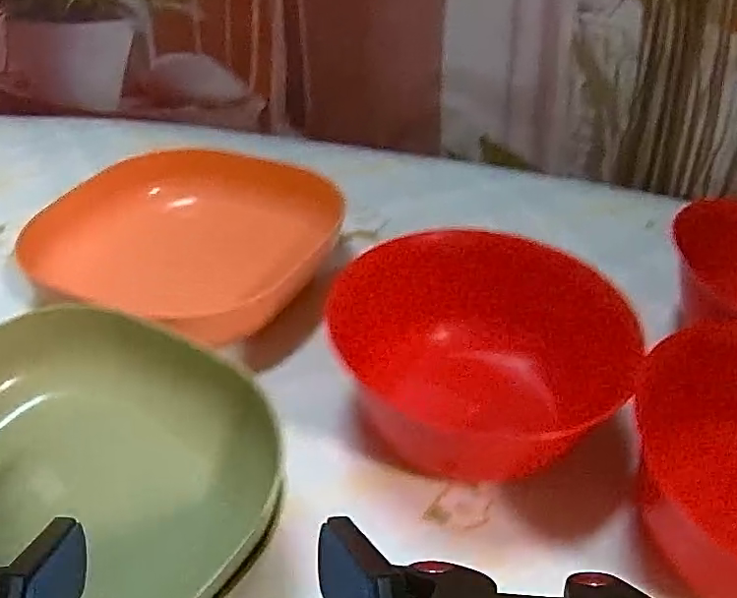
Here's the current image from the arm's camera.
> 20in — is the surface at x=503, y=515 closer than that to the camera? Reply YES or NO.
YES
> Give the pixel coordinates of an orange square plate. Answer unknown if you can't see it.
x=187, y=243
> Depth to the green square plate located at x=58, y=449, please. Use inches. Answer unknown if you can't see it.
~10.0in
